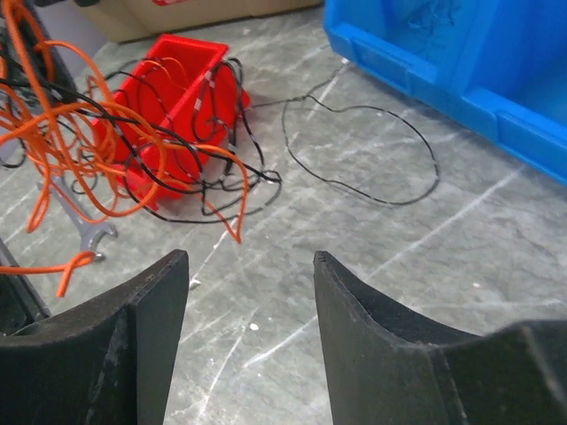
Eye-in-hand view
I need the image direction: is the smooth blue plastic bin at (516, 64) up or down from the wrench at (91, 230) in this shot? up
To bring the red plastic bin at (177, 83) to the smooth blue plastic bin at (516, 64), should the robot move it toward the left or the right side of the image? right
Which direction, right or left, would a robot push the wrench at (91, 230) to get it to the red plastic bin at (177, 83)? right
